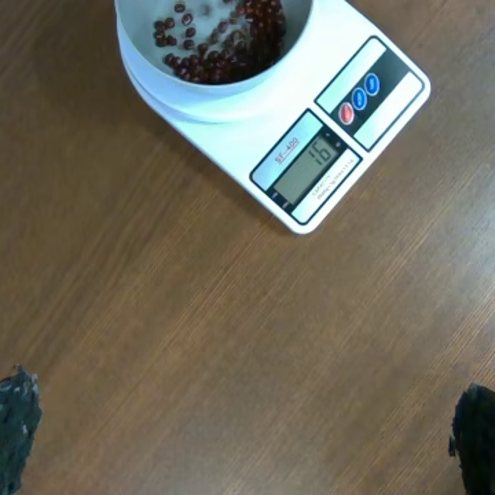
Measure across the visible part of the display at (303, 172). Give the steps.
True size ≈ 5.1 cm
Edge pixels: (284, 196), (329, 143)
Size in pixels = √((329 − 284)² + (196 − 143)²) = 70 px
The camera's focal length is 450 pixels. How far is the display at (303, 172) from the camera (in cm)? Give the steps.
Distance from the camera = focal length × true size ÷ size in pixels = 450 × 5.1 ÷ 70 = 32.8 cm
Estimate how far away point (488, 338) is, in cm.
34.1
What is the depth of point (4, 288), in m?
0.35
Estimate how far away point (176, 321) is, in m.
0.34
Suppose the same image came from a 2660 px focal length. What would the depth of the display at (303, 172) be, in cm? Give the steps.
Distance from the camera = focal length × true size ÷ size in pixels = 2660 × 5.1 ÷ 70 = 193.8 cm
